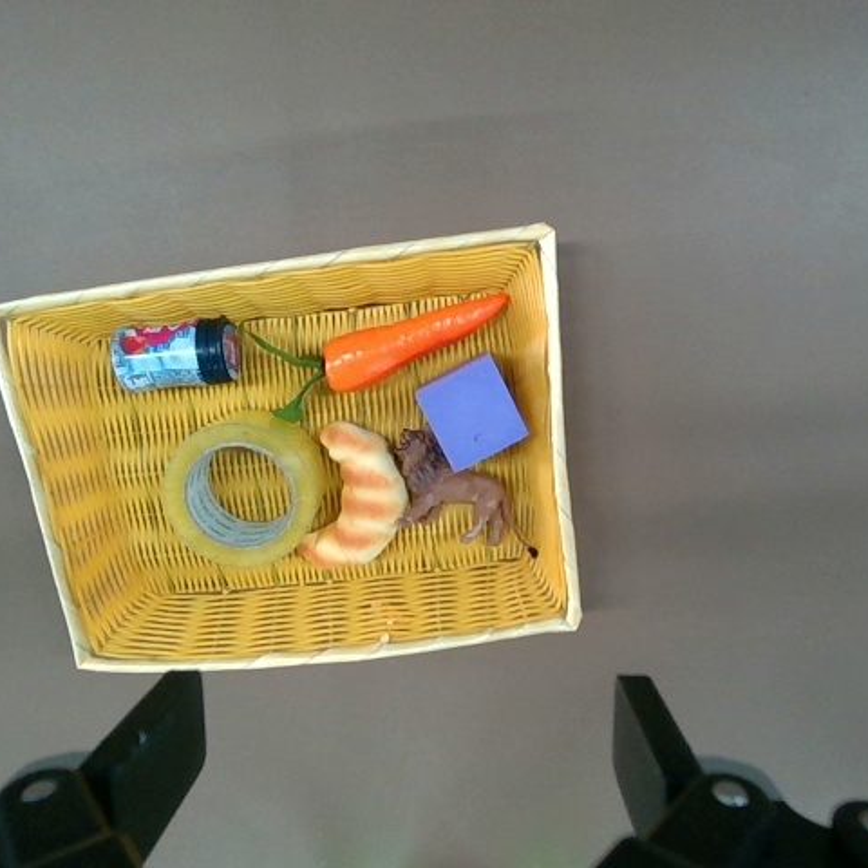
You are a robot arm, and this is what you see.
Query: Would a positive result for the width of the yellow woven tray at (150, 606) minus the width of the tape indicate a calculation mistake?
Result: No.
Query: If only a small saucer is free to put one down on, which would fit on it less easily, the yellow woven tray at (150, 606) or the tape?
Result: The yellow woven tray.
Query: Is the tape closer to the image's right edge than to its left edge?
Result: No.
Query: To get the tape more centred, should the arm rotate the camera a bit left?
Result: Yes.
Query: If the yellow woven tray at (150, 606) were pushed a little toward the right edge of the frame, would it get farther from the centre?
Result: No.
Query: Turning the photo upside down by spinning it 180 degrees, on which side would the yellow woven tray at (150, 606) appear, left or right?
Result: Right.
